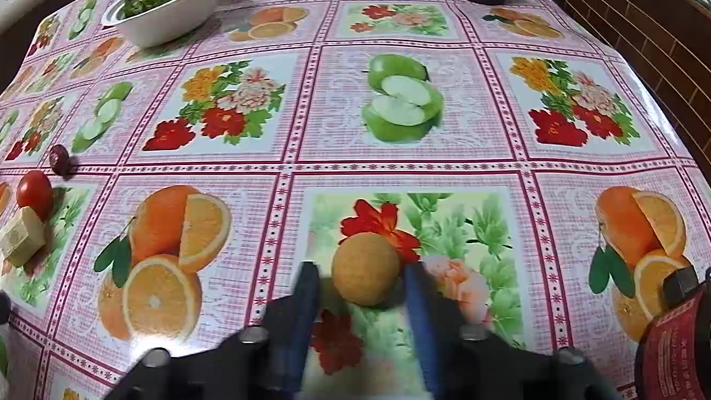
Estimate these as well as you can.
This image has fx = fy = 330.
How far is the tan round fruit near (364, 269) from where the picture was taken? 113mm
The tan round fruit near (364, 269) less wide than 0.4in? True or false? False
